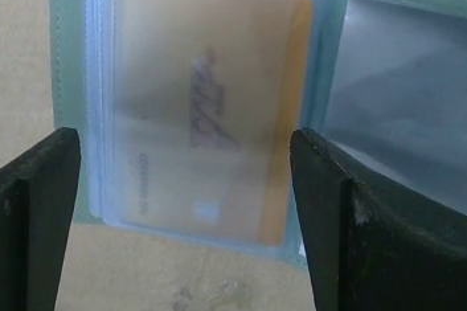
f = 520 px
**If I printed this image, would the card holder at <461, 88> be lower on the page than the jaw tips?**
no

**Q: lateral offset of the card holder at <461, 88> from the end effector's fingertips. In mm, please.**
right: 81mm

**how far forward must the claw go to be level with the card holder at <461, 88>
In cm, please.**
1.2cm

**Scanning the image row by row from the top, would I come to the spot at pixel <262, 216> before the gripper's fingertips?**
no

